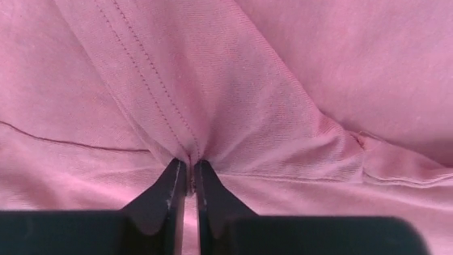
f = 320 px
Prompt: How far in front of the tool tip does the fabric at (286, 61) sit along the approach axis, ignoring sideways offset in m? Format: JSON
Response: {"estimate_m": 0.018}

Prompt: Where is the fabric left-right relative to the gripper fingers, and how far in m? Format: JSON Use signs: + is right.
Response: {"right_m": 0.039}

